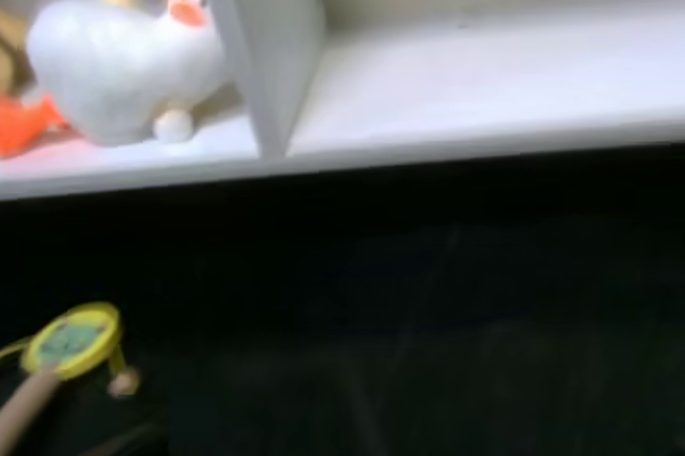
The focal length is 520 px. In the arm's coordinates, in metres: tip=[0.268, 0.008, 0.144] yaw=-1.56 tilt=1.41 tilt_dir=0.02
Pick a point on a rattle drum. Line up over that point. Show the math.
Rattle drum: at (55, 364)
Going straight down, the gripper lands: below the picture
Error right in the picture ≈ -0.224 m
Error up in the picture ≈ 0.111 m
Picture right, in the arm's axes = (cos(yaw), sin(yaw)) = (cos(-1.56), sin(-1.56)) = (0.011, -1.000)
Picture up, in the arm's axes = (-sin(yaw), cos(yaw)) = (1.000, 0.011)
Move = error right × picture right + error up × picture up = -0.224 × (0.011, -1.000) + 0.111 × (1.000, 0.011) = (0.109, 0.225) m
Goal = tip + move = (0.268, 0.008) + (0.109, 0.225) = (0.377, 0.233) m
Length of the move = √(0.109² + 0.225²) = 0.250 m
Lined up before the move (within 0.02 m)? 0.250 ≥ 0.02, so no
